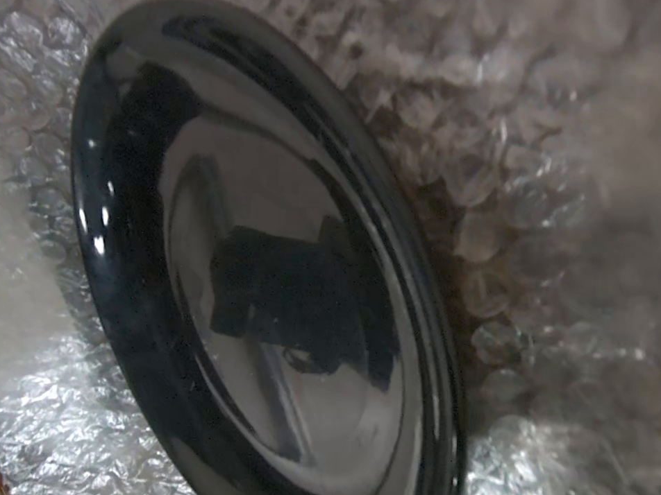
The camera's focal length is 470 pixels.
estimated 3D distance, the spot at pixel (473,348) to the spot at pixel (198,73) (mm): 81
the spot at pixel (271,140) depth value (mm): 110
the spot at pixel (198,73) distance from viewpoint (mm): 114
